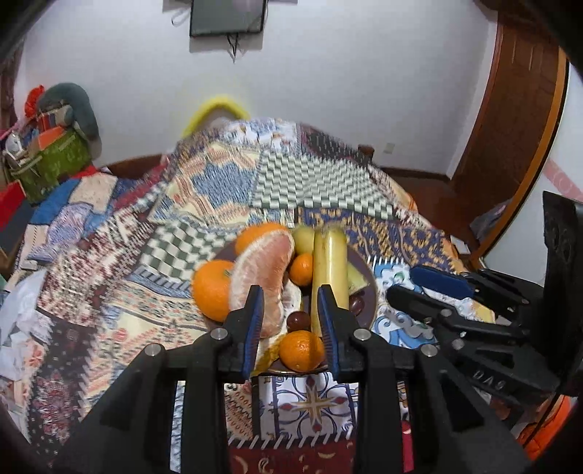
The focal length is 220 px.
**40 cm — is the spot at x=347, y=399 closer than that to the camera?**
Yes.

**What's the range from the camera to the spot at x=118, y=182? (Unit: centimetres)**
66 cm.

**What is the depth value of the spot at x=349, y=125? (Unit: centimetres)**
139 cm.

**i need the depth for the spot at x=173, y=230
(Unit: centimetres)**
28 cm.

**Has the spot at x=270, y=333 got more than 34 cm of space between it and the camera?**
No.

